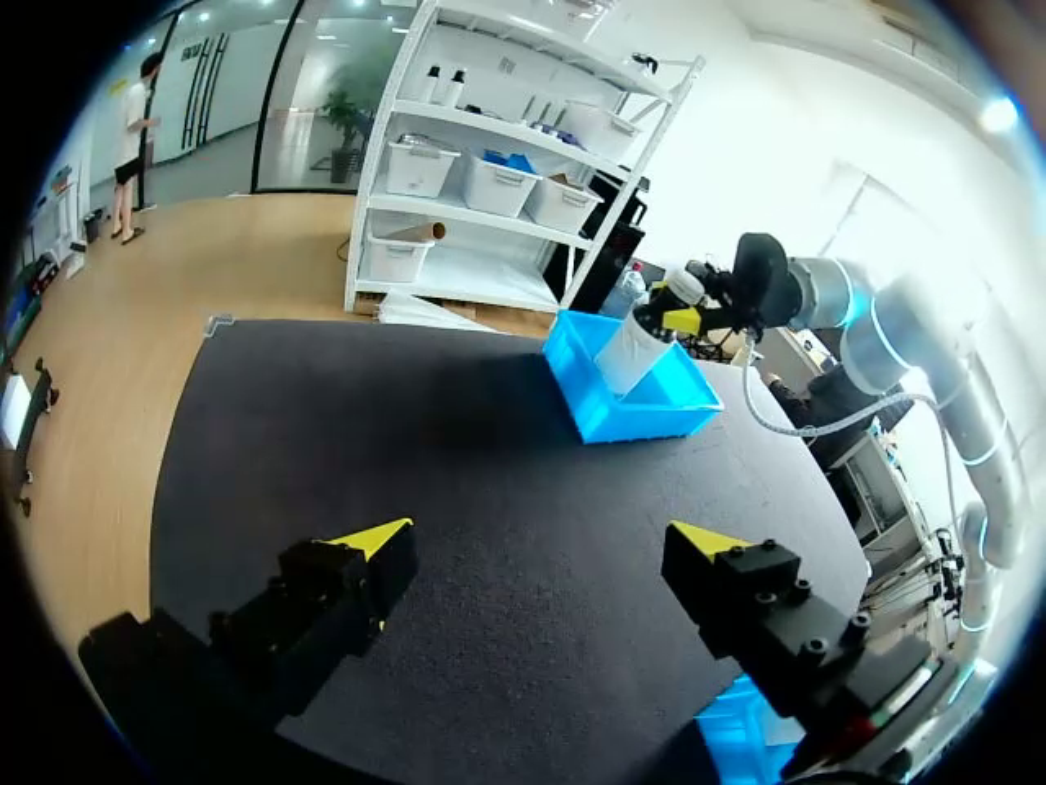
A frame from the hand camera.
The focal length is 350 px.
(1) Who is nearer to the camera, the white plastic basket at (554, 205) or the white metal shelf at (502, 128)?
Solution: The white metal shelf
